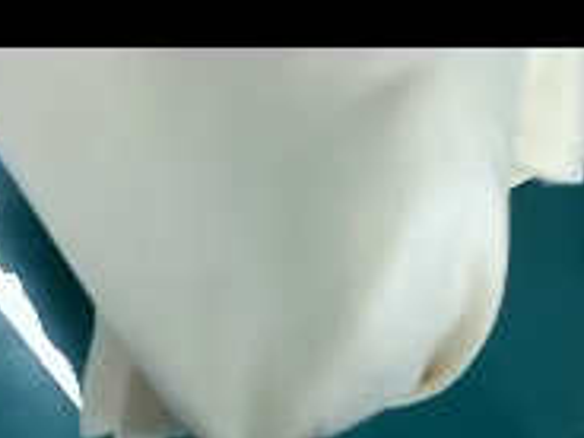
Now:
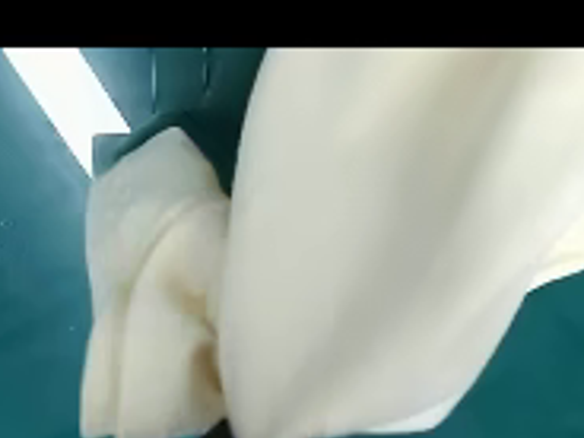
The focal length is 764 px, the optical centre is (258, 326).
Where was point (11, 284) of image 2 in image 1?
out of view
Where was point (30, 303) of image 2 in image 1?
out of view
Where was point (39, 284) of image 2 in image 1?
out of view
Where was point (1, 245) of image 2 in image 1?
out of view
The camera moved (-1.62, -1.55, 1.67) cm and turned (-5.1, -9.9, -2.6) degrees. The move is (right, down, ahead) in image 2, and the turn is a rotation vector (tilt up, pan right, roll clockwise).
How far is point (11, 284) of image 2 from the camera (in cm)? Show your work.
In image 1: out of view, so can't triangulate
Depth by eye ~ 32.0 cm
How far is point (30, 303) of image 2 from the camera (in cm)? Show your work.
In image 1: out of view, so can't triangulate
Depth by eye ~ 32.3 cm
